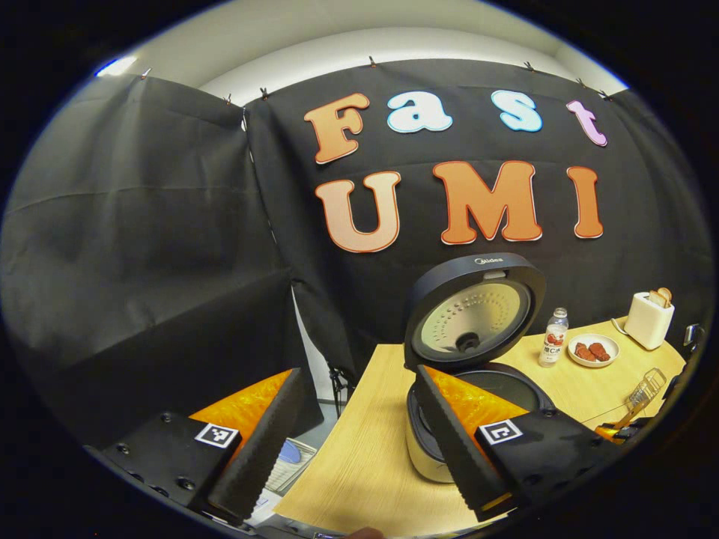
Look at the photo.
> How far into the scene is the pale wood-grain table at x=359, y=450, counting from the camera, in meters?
0.360 meters
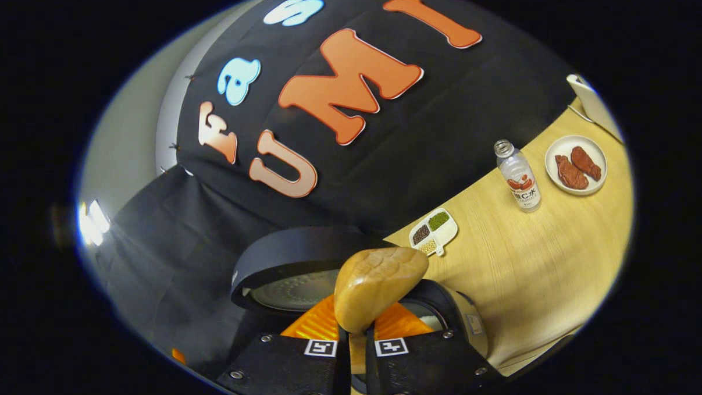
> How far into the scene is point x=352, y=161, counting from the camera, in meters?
0.598 meters
